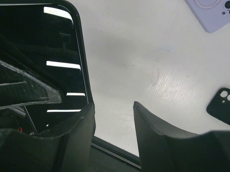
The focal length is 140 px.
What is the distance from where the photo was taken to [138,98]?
0.379 meters

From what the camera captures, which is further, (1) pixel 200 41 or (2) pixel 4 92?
(1) pixel 200 41

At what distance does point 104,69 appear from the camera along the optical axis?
38.7 cm

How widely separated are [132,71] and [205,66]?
177 mm

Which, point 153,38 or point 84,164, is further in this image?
point 153,38

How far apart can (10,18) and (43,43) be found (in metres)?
0.028

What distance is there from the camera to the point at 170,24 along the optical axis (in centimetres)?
34.0

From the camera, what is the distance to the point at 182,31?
0.336 metres

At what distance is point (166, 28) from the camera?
343mm

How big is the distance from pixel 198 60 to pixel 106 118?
28.6cm

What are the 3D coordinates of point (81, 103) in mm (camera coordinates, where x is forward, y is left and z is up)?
(144, 35, -16)

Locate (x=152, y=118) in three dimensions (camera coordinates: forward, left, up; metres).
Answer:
(0.095, -0.025, -0.021)

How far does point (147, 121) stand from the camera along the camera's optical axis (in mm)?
90

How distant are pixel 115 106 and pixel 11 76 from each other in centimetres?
29.6

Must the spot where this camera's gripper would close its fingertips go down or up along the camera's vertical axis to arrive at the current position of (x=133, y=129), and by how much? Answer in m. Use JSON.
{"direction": "down", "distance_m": 0.101}

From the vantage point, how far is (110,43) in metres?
0.375

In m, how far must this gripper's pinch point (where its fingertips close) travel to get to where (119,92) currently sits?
0.238

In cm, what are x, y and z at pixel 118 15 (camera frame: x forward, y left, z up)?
(36.1, -0.8, 18.7)

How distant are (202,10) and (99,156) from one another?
0.468 meters

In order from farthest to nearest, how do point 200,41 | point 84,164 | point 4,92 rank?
point 200,41
point 4,92
point 84,164

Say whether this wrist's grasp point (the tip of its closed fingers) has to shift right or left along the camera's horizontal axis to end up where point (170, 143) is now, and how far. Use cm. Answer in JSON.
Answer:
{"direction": "right", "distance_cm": 2.1}

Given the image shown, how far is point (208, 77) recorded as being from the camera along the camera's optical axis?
1.109 ft

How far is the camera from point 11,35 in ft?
0.363

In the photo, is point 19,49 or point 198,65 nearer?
point 19,49

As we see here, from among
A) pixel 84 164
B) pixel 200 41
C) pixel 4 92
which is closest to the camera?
pixel 84 164

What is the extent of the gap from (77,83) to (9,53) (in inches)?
2.40

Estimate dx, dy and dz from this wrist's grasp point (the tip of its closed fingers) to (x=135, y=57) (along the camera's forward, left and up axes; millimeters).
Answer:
(217, -54, 97)
